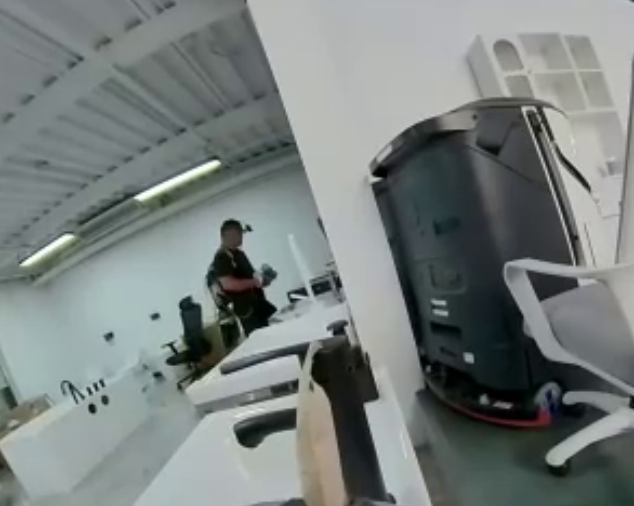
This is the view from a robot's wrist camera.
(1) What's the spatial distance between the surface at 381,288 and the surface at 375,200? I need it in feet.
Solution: 1.2 ft
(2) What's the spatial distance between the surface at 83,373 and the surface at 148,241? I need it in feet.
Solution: 8.8 ft
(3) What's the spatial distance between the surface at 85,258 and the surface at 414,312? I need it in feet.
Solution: 18.8 ft
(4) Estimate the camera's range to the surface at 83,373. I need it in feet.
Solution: 16.1 ft
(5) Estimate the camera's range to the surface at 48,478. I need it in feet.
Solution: 6.4 ft
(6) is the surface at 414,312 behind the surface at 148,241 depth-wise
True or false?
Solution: false
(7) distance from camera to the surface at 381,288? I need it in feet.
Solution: 4.5 ft
